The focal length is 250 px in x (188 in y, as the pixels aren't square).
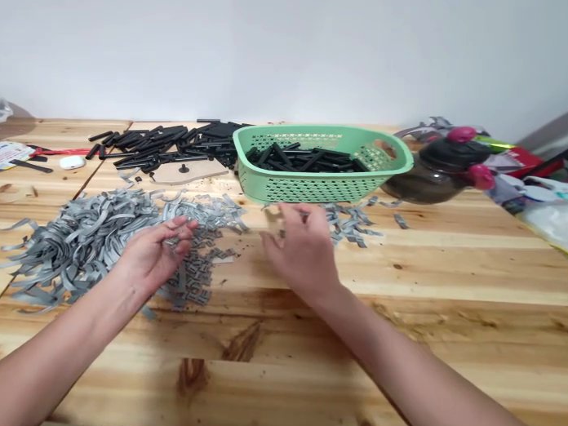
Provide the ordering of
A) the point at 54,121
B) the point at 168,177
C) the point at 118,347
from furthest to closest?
the point at 54,121
the point at 168,177
the point at 118,347

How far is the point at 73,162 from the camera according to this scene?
450mm

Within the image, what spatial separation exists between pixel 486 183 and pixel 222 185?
16.32 inches

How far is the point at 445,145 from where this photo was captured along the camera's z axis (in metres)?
0.50

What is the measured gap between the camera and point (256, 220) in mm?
460

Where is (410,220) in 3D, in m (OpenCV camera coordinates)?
(0.206, 0.010, 0.545)

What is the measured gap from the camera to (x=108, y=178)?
1.456 ft

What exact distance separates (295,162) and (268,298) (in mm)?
310

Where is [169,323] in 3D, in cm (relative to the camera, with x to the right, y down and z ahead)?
(-13.6, 17.6, 30.8)

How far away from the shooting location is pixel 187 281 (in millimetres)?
343

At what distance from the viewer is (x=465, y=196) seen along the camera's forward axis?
2.125 feet

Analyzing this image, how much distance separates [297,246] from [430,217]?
1.133ft

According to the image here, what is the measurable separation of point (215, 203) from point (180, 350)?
0.27 meters

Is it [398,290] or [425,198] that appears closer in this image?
[398,290]

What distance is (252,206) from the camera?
1.574 feet

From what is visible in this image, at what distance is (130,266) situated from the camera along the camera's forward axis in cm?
24.9

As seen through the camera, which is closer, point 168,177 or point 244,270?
point 244,270

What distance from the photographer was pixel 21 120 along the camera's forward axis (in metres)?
0.53

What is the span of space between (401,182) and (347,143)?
138 mm

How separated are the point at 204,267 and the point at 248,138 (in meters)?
0.34

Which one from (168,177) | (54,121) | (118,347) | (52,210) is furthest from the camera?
(54,121)

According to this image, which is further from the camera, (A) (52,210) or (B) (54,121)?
(B) (54,121)

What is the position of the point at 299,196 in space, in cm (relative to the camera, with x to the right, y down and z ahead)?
(2.4, -3.9, 47.2)
